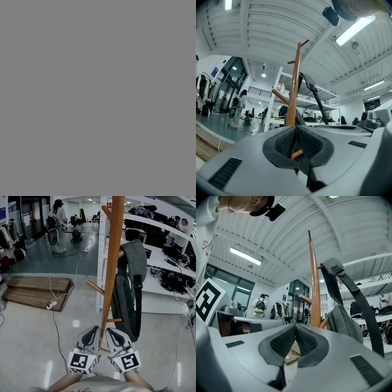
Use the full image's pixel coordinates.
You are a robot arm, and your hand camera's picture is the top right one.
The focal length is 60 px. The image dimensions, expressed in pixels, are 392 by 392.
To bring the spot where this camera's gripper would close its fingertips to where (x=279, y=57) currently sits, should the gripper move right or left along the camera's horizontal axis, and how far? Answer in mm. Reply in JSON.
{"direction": "left", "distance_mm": 500}

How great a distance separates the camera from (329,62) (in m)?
1.603

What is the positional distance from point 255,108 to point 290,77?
22.469 feet

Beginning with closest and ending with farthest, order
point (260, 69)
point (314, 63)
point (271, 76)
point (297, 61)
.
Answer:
1. point (297, 61)
2. point (314, 63)
3. point (260, 69)
4. point (271, 76)

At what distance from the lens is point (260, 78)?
20.258 ft

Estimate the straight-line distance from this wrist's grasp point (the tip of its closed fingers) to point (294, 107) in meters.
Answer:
0.082

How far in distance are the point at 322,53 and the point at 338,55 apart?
52.6cm

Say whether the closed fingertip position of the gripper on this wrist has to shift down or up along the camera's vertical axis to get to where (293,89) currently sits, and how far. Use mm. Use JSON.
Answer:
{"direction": "up", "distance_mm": 87}

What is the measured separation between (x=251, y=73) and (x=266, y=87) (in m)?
2.240

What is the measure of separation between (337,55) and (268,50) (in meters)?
2.206

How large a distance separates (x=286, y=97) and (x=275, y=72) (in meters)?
5.168

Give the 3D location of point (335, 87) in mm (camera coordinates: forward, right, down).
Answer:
(2842, 2373, -626)

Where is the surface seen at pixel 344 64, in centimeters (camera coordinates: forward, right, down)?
(148.4, 181.4, -121.0)

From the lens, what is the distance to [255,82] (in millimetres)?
6245

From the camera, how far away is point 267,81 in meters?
6.794

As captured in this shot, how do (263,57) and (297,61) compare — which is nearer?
(297,61)

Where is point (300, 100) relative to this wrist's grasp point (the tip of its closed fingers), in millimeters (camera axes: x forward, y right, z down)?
(962, 100, 1)

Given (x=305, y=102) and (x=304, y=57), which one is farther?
(x=304, y=57)

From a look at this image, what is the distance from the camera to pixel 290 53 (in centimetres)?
154.6

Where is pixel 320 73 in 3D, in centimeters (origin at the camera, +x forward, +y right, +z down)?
(219.7, 110.1, -102.9)

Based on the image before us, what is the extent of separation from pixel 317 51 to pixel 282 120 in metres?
1.997

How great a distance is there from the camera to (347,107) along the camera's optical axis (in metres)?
4.014

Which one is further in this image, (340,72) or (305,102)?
(340,72)

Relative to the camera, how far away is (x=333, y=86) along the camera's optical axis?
8.642 ft

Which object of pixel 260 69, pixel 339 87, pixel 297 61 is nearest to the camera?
pixel 297 61

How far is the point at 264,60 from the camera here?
1571mm

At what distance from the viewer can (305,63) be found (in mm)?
1847
